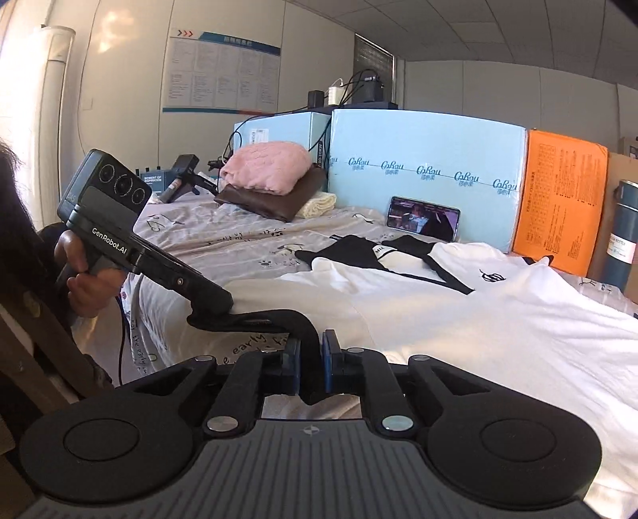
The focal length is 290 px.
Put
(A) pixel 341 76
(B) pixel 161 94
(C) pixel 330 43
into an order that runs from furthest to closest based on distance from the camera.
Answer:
(A) pixel 341 76 > (C) pixel 330 43 > (B) pixel 161 94

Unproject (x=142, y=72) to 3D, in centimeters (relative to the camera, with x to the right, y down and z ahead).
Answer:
(-128.8, -149.2, 167.1)

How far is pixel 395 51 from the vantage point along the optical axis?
3.357 metres

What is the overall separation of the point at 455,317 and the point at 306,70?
10.681 ft

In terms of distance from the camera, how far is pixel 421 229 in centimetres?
60.6

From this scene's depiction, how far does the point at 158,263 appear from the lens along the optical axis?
0.232 meters

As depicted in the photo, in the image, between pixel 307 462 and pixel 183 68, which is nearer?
pixel 307 462

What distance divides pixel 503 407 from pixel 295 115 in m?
0.869

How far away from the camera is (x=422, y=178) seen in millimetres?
599

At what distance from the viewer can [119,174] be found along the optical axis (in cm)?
22.0

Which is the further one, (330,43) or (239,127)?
(330,43)

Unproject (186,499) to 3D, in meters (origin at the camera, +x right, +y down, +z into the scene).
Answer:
(-0.019, 0.037, 0.033)

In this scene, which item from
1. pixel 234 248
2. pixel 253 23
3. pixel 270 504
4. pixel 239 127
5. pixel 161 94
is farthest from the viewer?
pixel 253 23

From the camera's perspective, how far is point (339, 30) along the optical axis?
109.20 inches

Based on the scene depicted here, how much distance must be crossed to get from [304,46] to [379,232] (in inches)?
120.08

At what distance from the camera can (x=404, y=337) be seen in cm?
23.0

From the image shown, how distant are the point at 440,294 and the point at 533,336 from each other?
4.57 inches

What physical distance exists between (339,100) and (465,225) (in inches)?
19.46

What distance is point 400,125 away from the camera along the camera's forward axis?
592 mm

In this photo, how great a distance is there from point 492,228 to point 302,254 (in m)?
0.417

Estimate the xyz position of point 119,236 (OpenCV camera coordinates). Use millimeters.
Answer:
(-150, -23, 200)

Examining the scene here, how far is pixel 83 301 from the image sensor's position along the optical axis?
0.656 ft

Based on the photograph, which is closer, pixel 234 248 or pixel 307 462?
pixel 307 462
